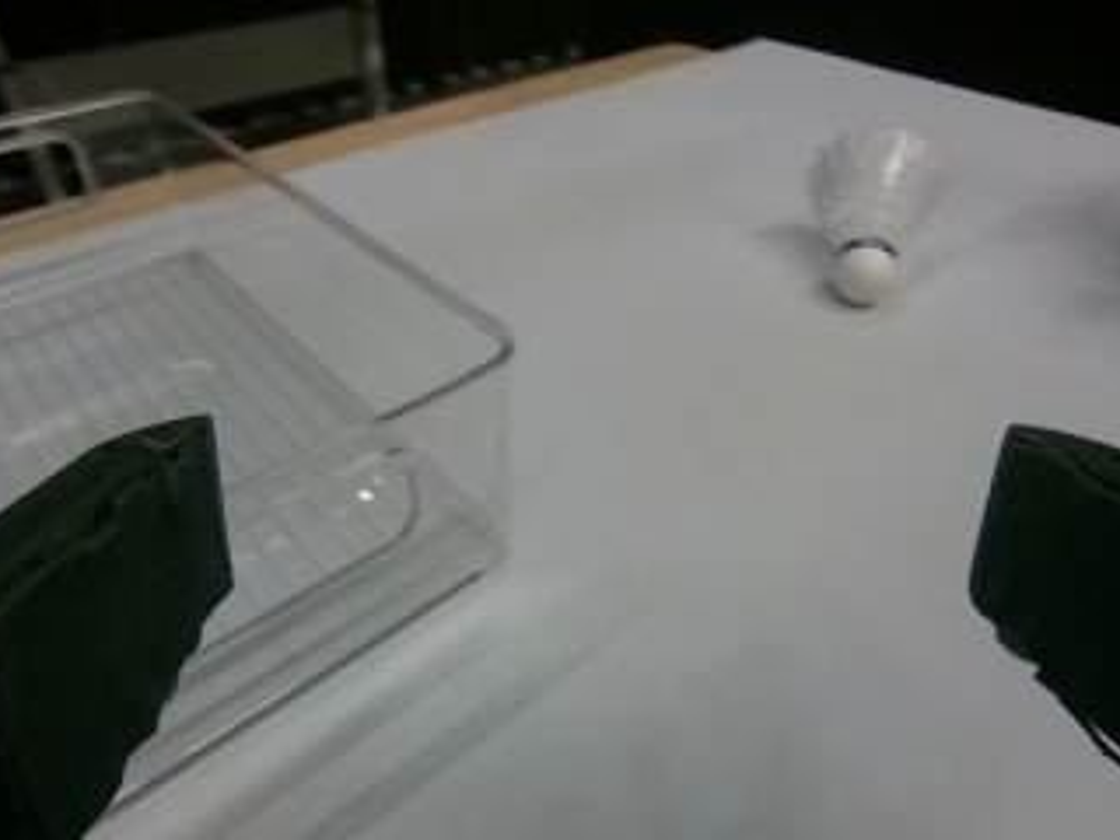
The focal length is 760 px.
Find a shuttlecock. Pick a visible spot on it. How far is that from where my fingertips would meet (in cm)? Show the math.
Where the fingertips would meet: at (596, 434), depth: about 11.2 cm
Shuttlecock: at (873, 201), depth: about 34.2 cm
Forward = object depth - fingertip depth = 34.2 - 11.2 = 23.0 cm
Right of the fingertips: about 14.6 cm
Down from the fingertips: about -10.1 cm
Straight-line distance = sqrt(forward^2 + right^2 + down^2) = sqrt(23.0^2 + 14.6^2 + (-10.1)^2) = 29.1 cm
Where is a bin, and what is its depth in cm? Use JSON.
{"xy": [134, 404], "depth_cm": 28.4}
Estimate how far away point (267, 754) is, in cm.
18.6
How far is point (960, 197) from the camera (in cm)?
42.9
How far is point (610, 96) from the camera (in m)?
0.54
